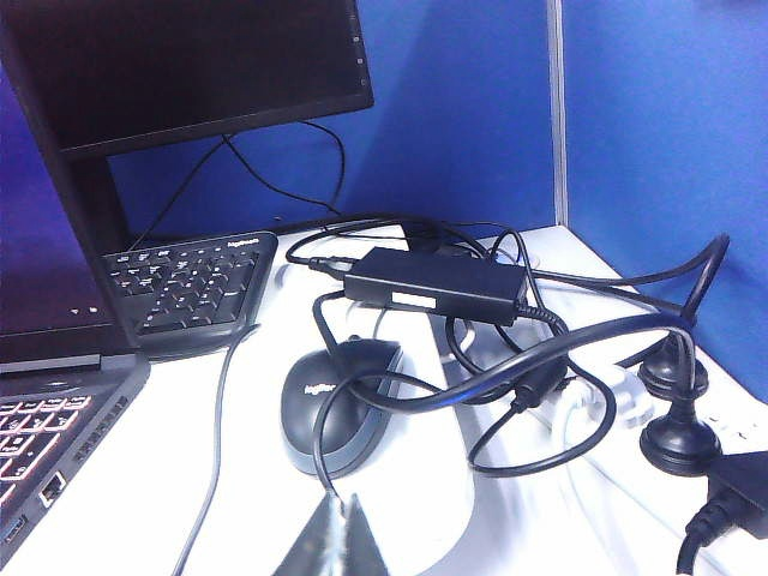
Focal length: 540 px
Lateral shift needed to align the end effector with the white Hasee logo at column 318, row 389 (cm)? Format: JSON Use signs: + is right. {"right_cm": -3.1}
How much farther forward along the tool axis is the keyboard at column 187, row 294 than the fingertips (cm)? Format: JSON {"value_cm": 30.6}
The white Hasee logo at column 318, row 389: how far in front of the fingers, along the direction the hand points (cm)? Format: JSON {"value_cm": 14.4}
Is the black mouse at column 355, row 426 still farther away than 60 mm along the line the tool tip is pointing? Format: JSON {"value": true}
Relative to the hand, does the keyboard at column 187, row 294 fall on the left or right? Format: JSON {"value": "left"}
